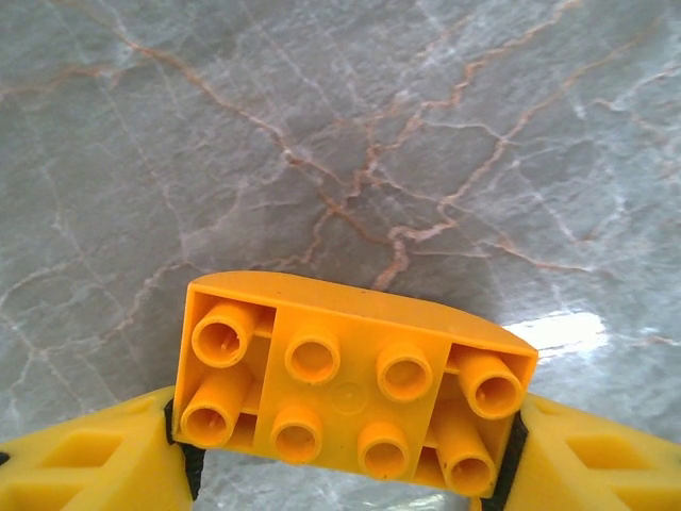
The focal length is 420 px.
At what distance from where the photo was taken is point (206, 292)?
2.81 inches

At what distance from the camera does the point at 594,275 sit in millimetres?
95

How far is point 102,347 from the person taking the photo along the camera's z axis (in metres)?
0.094

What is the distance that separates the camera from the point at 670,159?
0.090m

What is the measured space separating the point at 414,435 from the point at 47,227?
0.280 feet

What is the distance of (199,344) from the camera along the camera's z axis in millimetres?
70

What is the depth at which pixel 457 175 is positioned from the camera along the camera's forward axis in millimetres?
89

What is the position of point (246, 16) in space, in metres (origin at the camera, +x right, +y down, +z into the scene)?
(-0.017, -0.046, 0.080)

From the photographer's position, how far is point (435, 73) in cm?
8.4

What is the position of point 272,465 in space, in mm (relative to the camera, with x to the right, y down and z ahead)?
(-15, 52, 103)

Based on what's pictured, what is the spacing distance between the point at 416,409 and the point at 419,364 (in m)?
0.011

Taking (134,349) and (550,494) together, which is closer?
(550,494)

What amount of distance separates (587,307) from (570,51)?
5.6 centimetres

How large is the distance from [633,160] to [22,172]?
0.422 ft

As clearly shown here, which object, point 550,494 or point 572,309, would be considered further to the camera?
point 572,309

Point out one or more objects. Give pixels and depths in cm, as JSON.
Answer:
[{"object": "held orange brick", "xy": [351, 383], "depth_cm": 7.4}]

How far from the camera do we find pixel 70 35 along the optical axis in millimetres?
79
